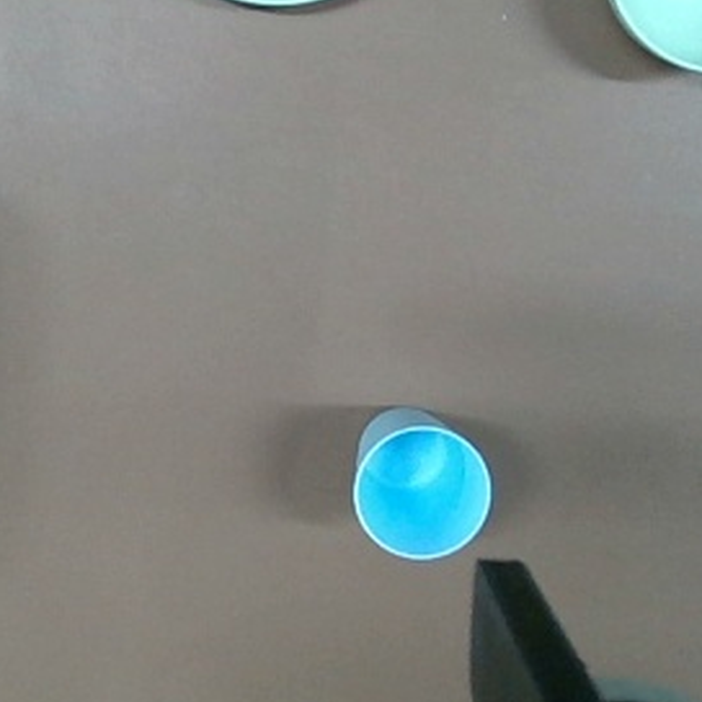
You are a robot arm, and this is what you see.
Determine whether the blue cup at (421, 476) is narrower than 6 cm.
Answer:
No
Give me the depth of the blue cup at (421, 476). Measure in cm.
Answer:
~62 cm
